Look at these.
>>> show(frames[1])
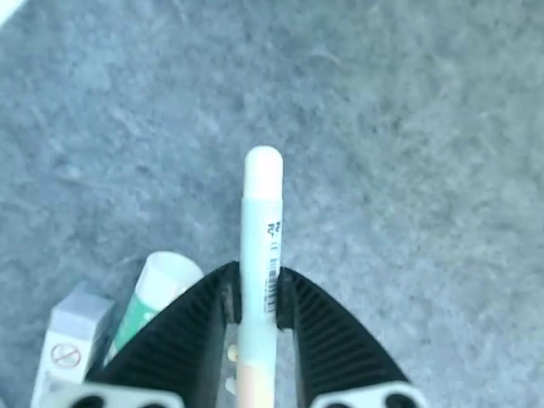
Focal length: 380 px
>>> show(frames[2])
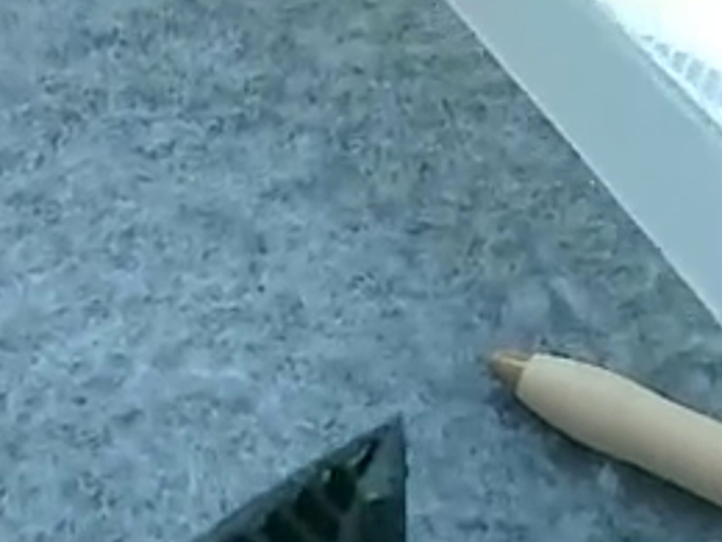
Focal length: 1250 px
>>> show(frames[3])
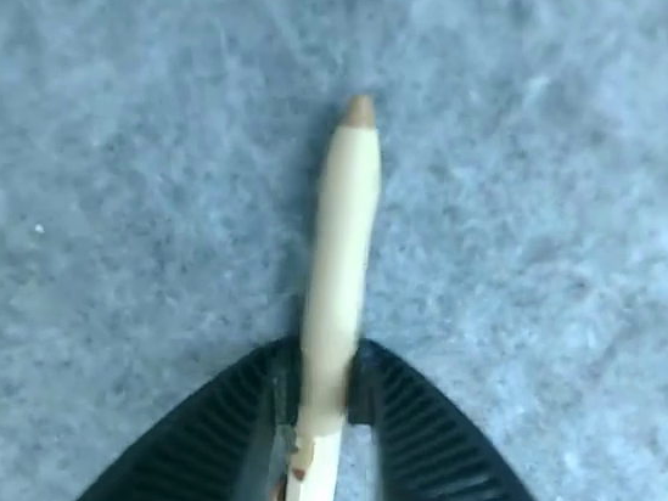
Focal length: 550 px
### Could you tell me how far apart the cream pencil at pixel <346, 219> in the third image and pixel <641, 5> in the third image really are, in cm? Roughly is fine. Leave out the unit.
6

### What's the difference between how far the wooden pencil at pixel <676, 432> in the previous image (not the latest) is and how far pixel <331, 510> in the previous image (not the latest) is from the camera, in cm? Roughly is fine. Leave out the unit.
6

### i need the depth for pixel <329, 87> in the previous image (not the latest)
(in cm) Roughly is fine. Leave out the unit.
21

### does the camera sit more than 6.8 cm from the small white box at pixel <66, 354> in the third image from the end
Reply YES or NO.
YES

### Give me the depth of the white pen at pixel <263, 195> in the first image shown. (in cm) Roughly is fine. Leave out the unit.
12

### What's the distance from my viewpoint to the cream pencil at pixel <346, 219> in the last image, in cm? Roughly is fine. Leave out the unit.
10

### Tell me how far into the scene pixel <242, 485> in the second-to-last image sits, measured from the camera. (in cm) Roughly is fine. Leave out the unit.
18

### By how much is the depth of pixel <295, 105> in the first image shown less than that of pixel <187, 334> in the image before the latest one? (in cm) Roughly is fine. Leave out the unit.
7

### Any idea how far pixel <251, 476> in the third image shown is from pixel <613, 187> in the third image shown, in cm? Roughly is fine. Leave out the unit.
8

